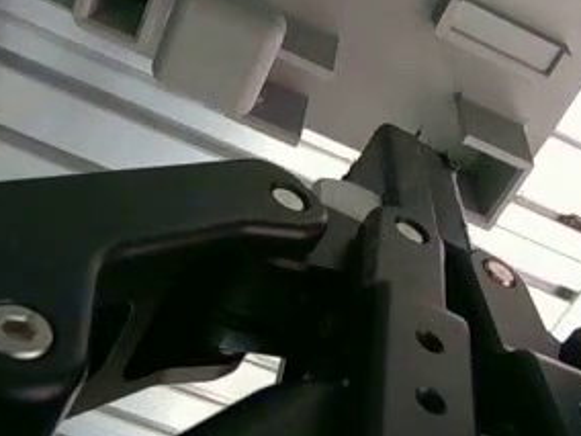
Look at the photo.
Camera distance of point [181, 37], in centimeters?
21.4 cm
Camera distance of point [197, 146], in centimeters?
39.7 cm
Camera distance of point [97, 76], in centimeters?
38.1 cm
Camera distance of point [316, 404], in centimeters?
9.0 cm
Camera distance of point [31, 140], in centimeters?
40.3 cm
